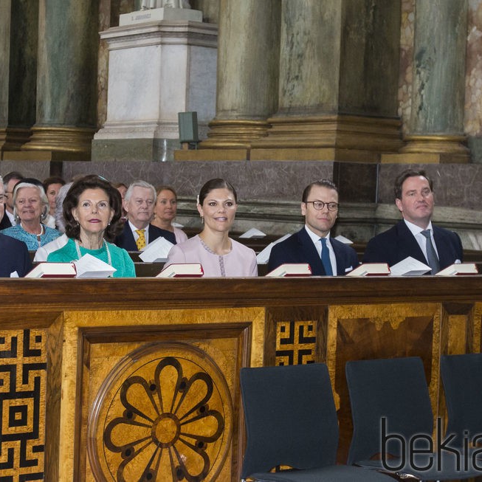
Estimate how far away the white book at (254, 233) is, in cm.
915.6
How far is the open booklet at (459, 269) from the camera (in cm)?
547.3
